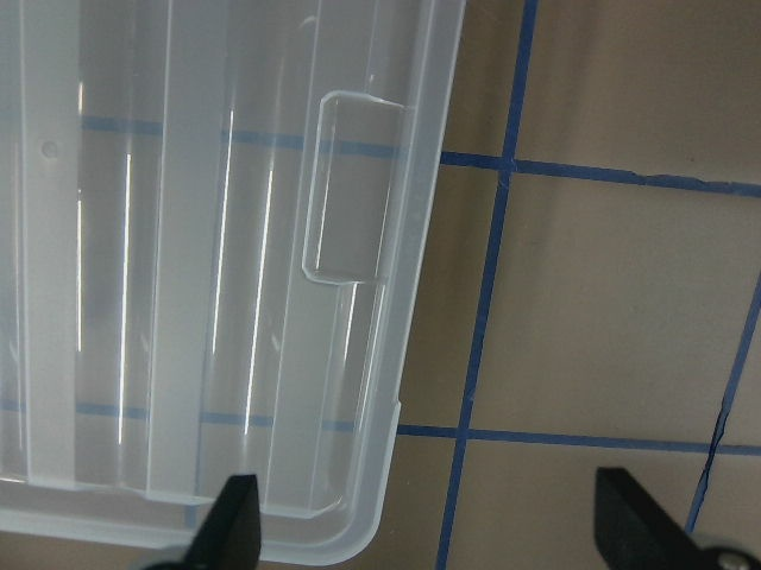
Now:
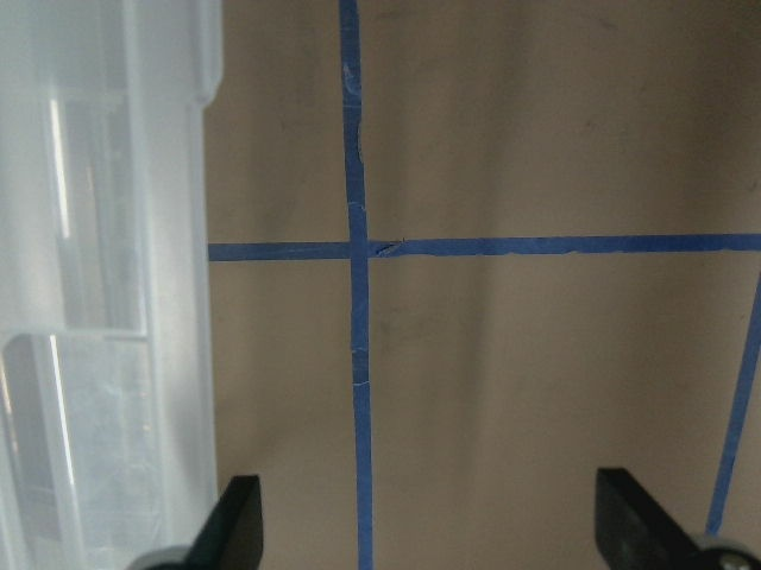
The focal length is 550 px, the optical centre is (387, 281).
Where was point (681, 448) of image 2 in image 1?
[443, 323]
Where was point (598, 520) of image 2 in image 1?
on the gripper
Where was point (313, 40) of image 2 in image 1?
out of view
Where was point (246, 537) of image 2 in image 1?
on the gripper
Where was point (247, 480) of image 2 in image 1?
on the gripper
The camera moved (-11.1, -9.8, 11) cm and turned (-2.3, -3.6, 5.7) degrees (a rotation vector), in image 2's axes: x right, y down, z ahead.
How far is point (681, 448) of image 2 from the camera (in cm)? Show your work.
Match in image 1: (443, 323)
Lens distortion: small
Without the rotation = (443, 323) rotated by (2.3, 3.6, -5.7) degrees = (481, 294)
Shift in x = 481 - 681 = -200 px
Pixels from centre = 481 - 387 = 94 px
Depth = (focal length * move right - pixels from centre * move ahead) / shift = (550 * (-11.1) - 94 * 11) / (-200) = (-6105 - 1034) / (-200) = -7139 / (-200) = 35.7 cm
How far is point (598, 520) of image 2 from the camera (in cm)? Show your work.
Match in image 1: it moves with the camera, so can't triangulate
Depth by eye ~ 14.4 cm
